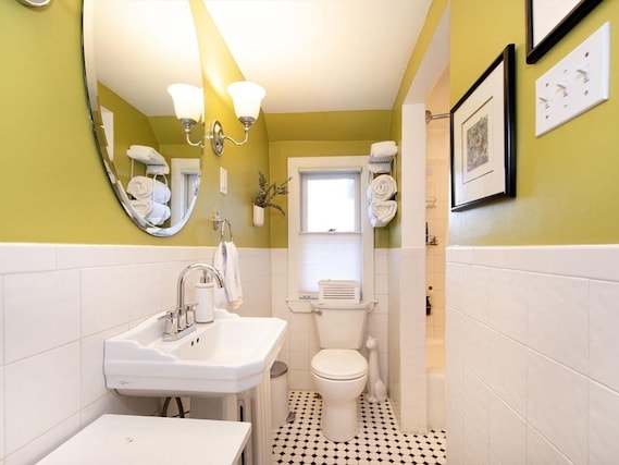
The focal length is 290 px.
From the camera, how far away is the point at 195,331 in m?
1.03

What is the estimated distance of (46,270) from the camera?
62cm

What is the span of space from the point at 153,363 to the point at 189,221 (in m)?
0.59

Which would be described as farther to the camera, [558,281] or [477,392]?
[477,392]

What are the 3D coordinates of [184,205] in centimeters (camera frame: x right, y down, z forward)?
(-49, -11, 114)

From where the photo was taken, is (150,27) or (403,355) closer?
(150,27)

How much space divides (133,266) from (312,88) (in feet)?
5.64

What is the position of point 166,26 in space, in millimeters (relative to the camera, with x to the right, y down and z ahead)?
(-537, -775, 1090)

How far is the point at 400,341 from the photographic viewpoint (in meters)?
1.91

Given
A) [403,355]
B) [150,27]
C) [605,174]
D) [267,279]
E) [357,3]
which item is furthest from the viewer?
[267,279]

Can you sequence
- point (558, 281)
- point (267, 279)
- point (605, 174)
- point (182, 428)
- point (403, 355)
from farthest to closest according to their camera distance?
point (267, 279) > point (403, 355) > point (182, 428) > point (558, 281) > point (605, 174)

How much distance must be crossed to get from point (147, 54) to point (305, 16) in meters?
0.81

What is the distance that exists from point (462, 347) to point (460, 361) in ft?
0.18

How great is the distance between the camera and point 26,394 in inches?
22.6

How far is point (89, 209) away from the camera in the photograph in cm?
73

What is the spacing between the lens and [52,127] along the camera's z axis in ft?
2.10

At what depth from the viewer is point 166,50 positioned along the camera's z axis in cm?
109

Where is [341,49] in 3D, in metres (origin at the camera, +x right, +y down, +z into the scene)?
(0.18, -1.05, 1.65)

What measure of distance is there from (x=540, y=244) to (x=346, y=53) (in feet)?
5.07

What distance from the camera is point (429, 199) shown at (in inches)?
100

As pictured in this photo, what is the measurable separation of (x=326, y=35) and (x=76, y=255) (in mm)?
1537

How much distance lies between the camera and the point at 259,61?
1758mm

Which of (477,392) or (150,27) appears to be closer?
(477,392)
